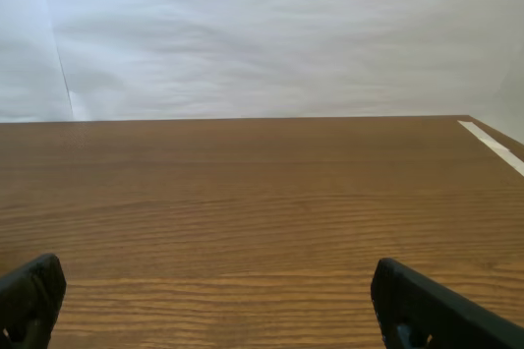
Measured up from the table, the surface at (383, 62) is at four inches.
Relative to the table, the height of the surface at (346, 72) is three inches.
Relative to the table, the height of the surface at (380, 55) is five inches.
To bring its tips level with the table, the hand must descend seven inches.
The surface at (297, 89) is two inches above the table.
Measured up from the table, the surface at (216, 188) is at zero inches.
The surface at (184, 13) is seven inches above the table.
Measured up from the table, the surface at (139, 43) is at six inches.
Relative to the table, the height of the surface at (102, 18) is seven inches.
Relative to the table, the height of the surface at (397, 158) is zero inches.
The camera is ten inches above the table.
